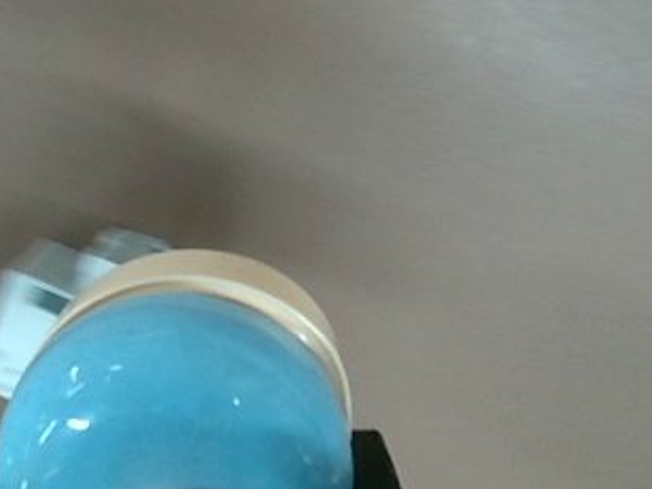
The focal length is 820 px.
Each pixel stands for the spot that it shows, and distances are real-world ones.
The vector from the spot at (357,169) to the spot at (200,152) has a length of 0.05 meters.
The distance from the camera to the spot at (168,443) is 0.12 meters.
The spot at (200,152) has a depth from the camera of 0.28 meters.
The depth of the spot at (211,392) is 0.12 meters.
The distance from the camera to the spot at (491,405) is 0.31 meters.
